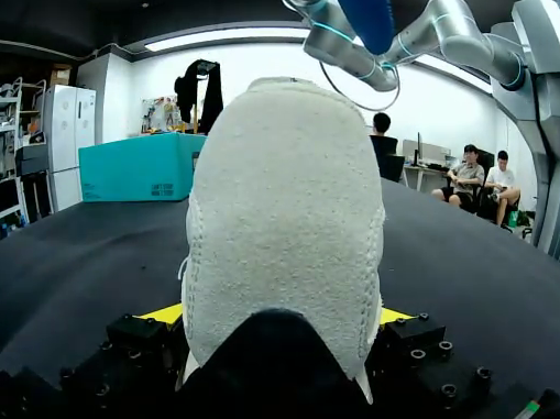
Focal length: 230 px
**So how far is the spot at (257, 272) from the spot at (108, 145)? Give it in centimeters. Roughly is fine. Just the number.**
53

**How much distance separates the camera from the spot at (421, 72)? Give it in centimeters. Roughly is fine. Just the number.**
282

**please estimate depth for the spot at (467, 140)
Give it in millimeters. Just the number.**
3034

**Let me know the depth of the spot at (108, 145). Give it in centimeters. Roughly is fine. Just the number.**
40

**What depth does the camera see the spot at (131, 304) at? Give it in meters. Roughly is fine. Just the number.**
0.14

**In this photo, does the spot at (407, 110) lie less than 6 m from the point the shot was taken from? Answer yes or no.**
yes

